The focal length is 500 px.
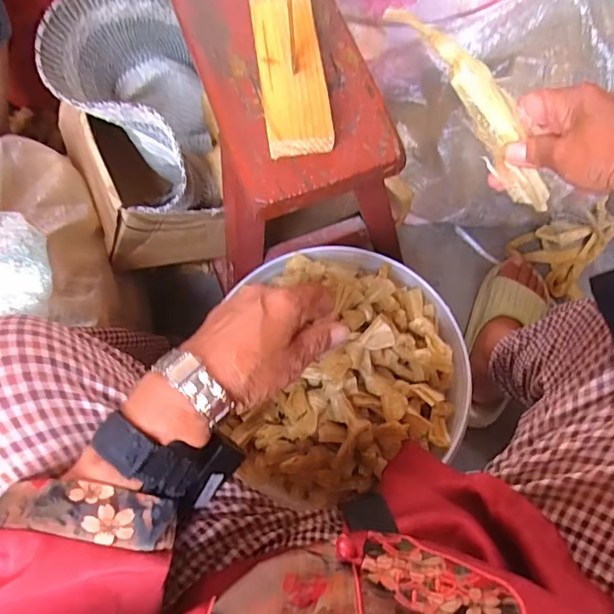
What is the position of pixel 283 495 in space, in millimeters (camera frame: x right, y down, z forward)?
(-23, 180, 481)

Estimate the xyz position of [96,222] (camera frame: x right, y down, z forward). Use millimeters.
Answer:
(-218, -87, 520)

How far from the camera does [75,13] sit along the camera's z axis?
447 mm

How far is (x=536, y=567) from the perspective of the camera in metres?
0.32

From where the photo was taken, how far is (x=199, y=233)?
567mm

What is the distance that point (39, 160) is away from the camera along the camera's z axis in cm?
50.2

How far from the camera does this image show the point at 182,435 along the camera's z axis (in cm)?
26.8

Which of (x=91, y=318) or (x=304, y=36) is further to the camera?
(x=91, y=318)

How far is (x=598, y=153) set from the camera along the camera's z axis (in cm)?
30.7

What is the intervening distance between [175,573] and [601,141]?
15.03 inches

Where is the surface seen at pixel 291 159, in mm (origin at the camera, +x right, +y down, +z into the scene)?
(-11, -104, 355)

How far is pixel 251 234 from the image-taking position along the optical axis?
48.5 cm

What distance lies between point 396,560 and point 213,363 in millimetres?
142

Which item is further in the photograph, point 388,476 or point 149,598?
point 388,476

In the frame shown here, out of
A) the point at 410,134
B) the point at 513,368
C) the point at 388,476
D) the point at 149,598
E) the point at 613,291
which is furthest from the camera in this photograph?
the point at 410,134

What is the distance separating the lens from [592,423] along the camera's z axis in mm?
334

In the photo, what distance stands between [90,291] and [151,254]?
0.08 metres

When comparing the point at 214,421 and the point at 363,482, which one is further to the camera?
the point at 363,482

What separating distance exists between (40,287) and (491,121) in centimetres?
35.6

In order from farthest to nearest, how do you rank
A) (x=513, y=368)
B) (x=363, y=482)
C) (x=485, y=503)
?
(x=513, y=368)
(x=363, y=482)
(x=485, y=503)

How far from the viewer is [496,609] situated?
222 mm

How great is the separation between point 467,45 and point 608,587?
0.57 m

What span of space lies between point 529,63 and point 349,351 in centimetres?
49.1
